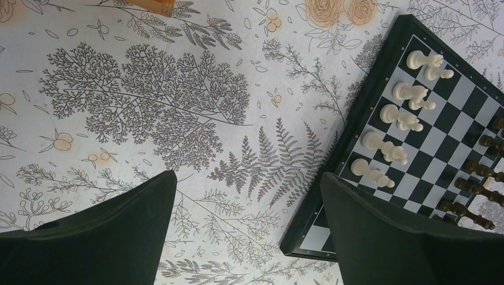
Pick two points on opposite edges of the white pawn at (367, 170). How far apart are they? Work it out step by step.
Actual size ≈ 5.2 cm
Opposite edges: (352, 163), (394, 184)
Size in pixels = √((394 − 352)² + (184 − 163)²) = 47 px
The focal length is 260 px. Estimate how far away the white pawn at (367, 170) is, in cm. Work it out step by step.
Depth = focal length × actual size / size in pixels = 260 × 5.2 / 47 = 28.8 cm
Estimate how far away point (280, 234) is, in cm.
30.0
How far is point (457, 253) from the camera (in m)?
0.05
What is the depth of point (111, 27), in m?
0.18
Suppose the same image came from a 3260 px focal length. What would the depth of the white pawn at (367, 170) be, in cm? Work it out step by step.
Depth = focal length × actual size / size in pixels = 3260 × 5.2 / 47 = 360.7 cm
